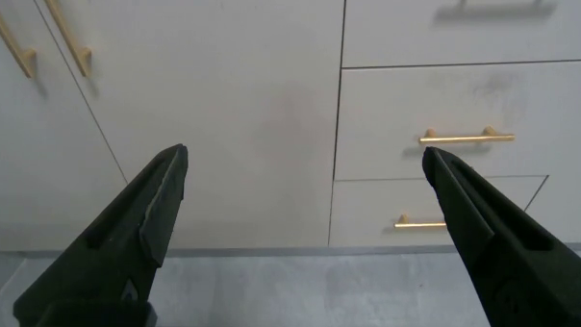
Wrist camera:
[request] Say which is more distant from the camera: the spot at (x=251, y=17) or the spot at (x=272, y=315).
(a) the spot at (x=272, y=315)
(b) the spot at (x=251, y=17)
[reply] (a)
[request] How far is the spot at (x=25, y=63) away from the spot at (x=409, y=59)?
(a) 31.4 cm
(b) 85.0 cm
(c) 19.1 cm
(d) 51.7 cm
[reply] (d)
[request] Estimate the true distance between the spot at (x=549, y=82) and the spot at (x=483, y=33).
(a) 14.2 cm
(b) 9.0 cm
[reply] (a)
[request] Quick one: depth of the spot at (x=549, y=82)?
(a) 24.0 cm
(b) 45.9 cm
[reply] (b)
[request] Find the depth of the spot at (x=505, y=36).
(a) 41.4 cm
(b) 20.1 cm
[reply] (a)
